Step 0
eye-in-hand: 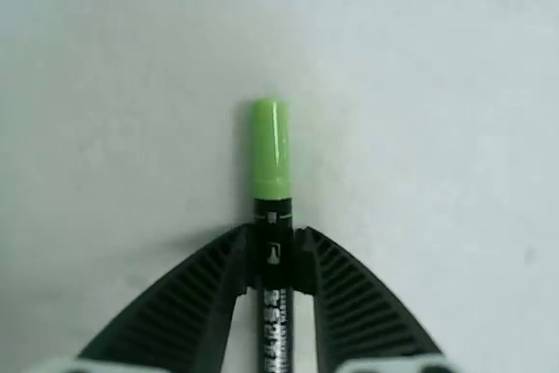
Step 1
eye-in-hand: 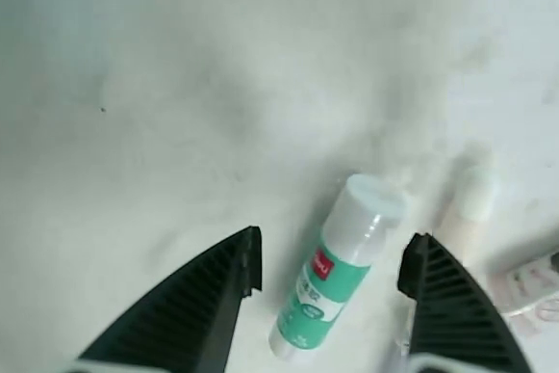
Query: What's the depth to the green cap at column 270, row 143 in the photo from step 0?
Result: Approximately 12.5 cm.
